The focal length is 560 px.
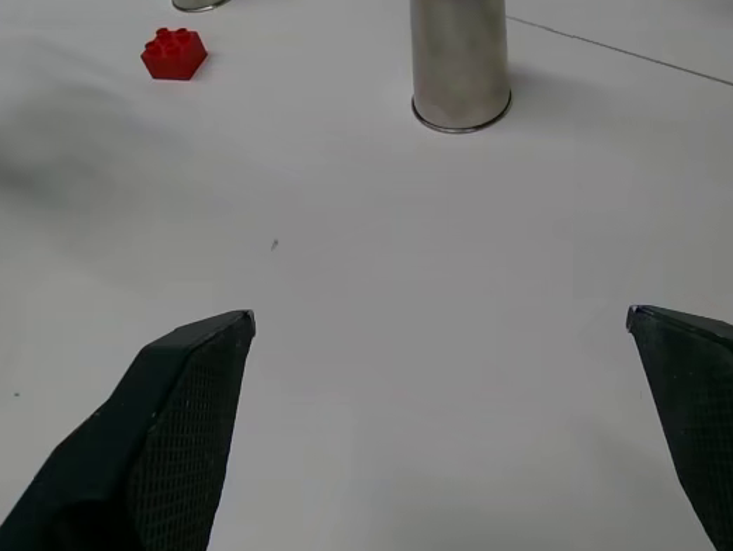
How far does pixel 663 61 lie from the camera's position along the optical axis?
313 mm

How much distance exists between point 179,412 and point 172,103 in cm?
34.2

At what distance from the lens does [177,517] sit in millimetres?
68

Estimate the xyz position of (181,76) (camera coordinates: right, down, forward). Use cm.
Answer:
(-12.5, -13.5, 37.8)

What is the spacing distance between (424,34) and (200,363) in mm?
249

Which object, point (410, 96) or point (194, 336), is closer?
point (194, 336)

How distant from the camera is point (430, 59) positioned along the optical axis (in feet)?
0.947

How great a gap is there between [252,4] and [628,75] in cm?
27.8

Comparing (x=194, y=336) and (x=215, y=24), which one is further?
(x=215, y=24)

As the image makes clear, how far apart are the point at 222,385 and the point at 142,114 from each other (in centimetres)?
32.8

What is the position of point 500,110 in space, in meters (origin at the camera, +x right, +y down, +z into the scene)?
(0.076, -0.093, 0.309)

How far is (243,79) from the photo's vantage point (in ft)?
1.215

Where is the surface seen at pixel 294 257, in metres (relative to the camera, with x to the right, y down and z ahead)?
(-0.035, -0.009, 0.272)

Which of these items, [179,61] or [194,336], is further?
[179,61]

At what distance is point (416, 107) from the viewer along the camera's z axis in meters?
0.321

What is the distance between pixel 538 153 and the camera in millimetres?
290

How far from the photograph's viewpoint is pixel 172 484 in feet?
0.220

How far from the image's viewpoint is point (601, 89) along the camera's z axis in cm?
30.8

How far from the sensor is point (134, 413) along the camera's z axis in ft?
0.215

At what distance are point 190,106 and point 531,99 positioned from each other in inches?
8.45

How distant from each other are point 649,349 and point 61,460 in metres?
0.090
